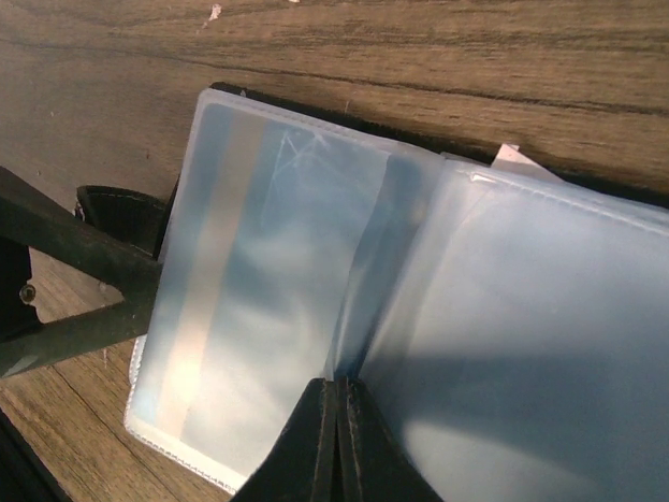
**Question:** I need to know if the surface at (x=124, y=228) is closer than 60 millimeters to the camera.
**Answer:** no

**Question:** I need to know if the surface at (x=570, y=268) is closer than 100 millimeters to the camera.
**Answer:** yes

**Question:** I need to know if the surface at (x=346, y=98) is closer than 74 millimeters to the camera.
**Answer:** no

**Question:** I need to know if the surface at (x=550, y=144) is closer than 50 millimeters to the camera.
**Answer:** no

